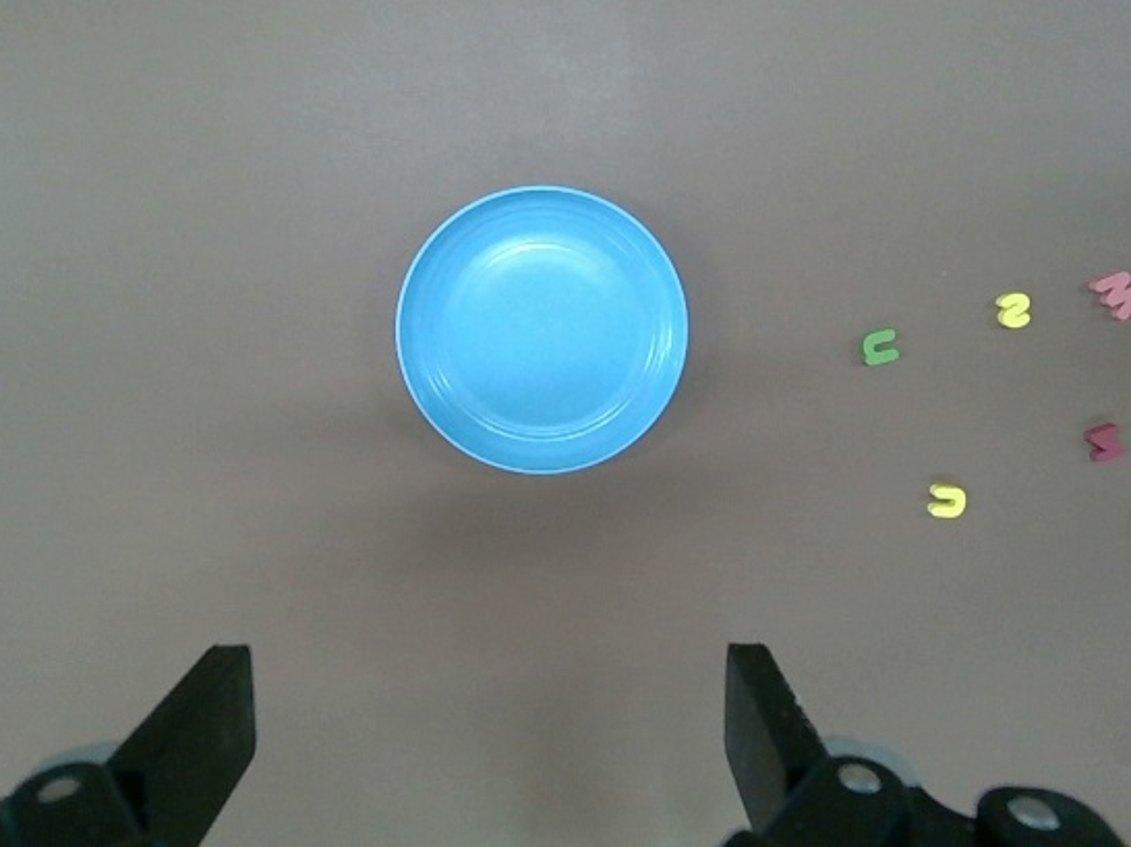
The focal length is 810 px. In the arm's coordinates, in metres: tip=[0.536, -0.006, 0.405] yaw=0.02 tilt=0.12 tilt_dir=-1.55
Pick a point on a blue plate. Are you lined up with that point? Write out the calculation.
Blue plate: pixel (543, 313)
Spot straight below the gripper: (528, 328)
Error right in the picture ≈ 0.011 m
Error up in the picture ≈ 0.010 m
Picture right, in the arm's axes = (cos(yaw), sin(yaw)) = (cos(0.02), sin(0.02)) = (1.000, 0.020)
Picture up, in the arm's axes = (-sin(yaw), cos(yaw)) = (-0.020, 1.000)
Move = error right × picture right + error up × picture up = 0.011 × (1.000, 0.020) + 0.010 × (-0.020, 1.000) = (0.011, 0.010) m
Target = tip + move = (0.536, -0.006) + (0.011, 0.010) = (0.547, 0.004) m
Length of the move = √(0.011² + 0.010²) = 0.015 m
Lined up (within 0.02 m)? 0.015 < 0.02, so yes
